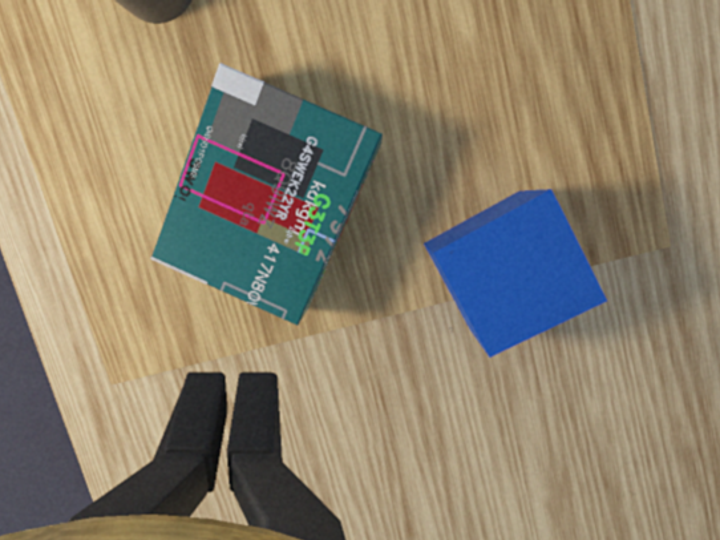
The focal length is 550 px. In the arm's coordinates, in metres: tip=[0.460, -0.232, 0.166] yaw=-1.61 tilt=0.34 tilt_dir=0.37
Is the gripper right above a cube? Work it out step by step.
Cube: at (516, 270)
Spot straight below the gripper: (291, 315)
Gap right in the image ~ 0.089 m
Gap up in the image ~ 0.024 m
Image right, in the arm's axes = (cos(yaw), sin(yaw)) = (cos(-1.61), sin(-1.61)) = (-0.039, -0.999)
Image up, in the arm's axes = (-sin(yaw), cos(yaw)) = (0.999, -0.039)
Move = gap right * image right + gap up * image up = 0.089 * (-0.039, -0.999) + 0.024 * (0.999, -0.039) = (0.021, -0.090) m
New position = tip + move = (0.460, -0.232) + (0.021, -0.090) = (0.481, -0.322) m
Length of the move = sqrt(0.021**2 + (-0.090)**2) = 0.092 m
Lined up (within 0.02 m)? 0.092 >= 0.02, so no
